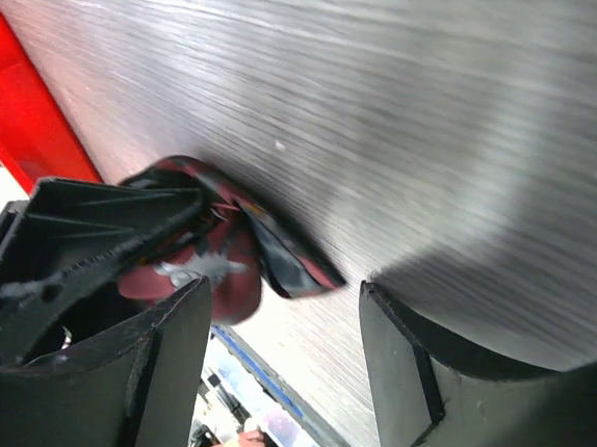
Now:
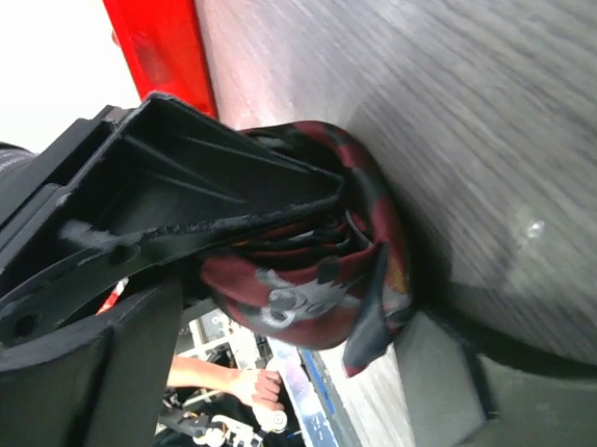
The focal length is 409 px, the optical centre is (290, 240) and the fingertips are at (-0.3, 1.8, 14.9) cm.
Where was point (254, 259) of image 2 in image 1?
[151, 263]
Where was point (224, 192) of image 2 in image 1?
[117, 229]
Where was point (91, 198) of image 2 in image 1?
[15, 269]
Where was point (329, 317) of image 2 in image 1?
[228, 286]
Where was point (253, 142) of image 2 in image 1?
[128, 188]
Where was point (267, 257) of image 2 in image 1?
[162, 259]
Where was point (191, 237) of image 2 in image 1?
[101, 265]
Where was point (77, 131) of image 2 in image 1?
out of view
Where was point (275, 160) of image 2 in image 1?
[148, 195]
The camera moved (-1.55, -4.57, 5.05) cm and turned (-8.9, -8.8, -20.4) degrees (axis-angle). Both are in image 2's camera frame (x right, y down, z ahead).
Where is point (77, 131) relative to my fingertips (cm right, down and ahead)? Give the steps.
Same point in image 1: out of view, so can't triangulate
Depth by eye ~ 15.0 cm
Right of the camera = (x - centre x) * depth / focal length = (77 - 290) * 15.0 / 409 = -7.8 cm
Down from the camera = (y - centre y) * depth / focal length = (131 - 240) * 15.0 / 409 = -4.0 cm
From the fingertips = (right, down, depth) - fingertips = (-7.8, -4.0, 15.0) - (-0.3, 1.8, 14.9) = (-7.5, -5.8, 0.1) cm
Is that point where the fingertips would close? no
